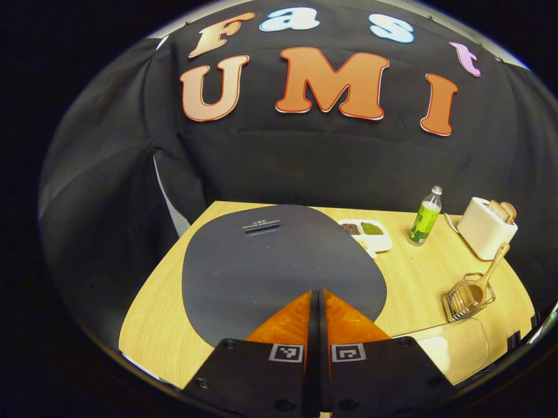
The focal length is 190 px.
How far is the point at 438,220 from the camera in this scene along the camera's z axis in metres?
0.56

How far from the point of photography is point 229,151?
2.320 feet

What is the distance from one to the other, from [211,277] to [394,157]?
0.67m

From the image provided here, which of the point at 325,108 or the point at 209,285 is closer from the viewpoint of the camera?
the point at 209,285

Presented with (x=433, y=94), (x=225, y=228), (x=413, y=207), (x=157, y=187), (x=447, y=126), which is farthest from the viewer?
(x=157, y=187)

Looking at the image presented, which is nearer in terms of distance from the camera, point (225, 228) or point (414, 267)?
point (225, 228)

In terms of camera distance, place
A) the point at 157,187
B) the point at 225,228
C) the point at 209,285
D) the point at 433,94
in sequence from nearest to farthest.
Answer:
the point at 209,285 < the point at 225,228 < the point at 433,94 < the point at 157,187

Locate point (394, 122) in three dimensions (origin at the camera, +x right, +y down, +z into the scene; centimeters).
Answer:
(37.5, -34.2, 47.6)

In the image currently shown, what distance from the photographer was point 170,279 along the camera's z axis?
15.72 inches

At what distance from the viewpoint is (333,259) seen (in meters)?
0.19

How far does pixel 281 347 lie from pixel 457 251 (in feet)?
2.16

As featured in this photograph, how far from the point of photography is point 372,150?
0.56 m

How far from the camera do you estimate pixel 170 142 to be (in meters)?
0.79

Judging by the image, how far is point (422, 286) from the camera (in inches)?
12.12

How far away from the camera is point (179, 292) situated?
36.4cm

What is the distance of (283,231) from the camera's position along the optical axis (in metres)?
0.24

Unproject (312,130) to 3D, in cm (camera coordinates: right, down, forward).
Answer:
(10.3, -30.2, 57.3)

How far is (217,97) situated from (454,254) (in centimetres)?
103.8

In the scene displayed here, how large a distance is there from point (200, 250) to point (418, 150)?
726 millimetres

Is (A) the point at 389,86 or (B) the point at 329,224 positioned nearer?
(B) the point at 329,224

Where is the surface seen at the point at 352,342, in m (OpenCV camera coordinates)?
(0.034, 0.080, 0.068)

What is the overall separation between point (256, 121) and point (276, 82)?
0.17m

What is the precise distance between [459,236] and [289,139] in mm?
772
